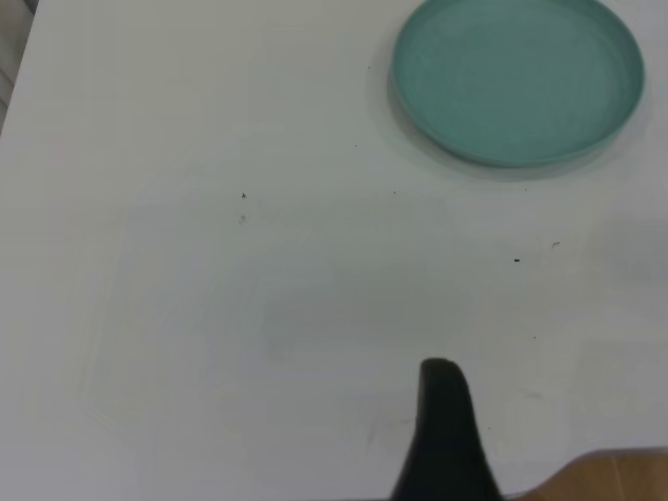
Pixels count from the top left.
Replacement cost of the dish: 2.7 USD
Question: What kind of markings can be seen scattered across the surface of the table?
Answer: Small dark specks are scattered across the surface of the table.

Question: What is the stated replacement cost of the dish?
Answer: 2.7 USD

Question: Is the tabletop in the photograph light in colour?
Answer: Yes, the tabletop is light in colour.

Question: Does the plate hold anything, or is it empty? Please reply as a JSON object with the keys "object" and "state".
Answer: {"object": "plate", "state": "empty"}

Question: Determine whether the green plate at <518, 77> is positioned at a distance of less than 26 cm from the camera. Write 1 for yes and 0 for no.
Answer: 0

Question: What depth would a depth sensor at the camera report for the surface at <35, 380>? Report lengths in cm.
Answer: 45.5 cm

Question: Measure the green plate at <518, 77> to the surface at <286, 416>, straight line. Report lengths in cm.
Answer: 34.0 cm

